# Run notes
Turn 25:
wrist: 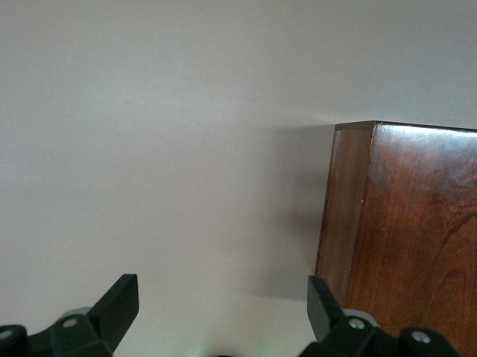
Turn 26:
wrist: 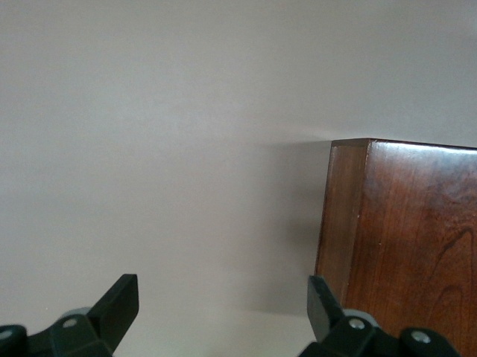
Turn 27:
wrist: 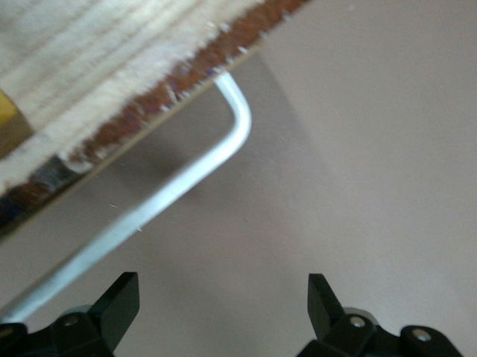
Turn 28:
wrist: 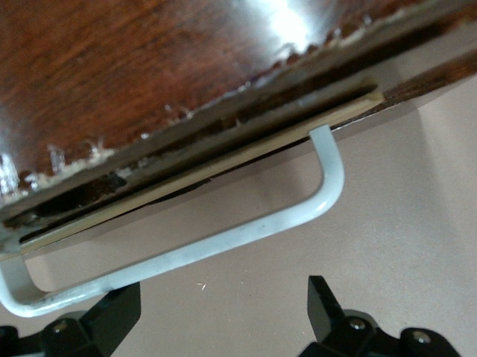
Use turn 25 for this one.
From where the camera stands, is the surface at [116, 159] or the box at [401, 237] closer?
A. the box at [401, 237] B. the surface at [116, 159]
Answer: A.
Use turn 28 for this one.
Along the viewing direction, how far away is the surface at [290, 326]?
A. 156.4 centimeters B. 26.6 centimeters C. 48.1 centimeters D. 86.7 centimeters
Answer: B.
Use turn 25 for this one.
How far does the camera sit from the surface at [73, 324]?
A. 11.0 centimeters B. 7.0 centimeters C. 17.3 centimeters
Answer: A.
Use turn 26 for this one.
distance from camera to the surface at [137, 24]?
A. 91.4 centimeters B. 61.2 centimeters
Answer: B.
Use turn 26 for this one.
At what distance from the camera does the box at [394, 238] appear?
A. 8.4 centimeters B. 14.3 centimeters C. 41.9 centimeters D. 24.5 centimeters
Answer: C.
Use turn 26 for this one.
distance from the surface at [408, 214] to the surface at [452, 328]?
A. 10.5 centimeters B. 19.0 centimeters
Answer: B.
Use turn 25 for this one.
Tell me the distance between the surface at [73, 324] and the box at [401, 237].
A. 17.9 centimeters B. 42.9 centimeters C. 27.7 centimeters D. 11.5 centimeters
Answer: B.
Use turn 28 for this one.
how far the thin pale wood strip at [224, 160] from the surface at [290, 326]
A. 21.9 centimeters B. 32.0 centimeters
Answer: A.
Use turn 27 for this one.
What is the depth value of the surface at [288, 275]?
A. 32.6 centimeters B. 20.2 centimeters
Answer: A.
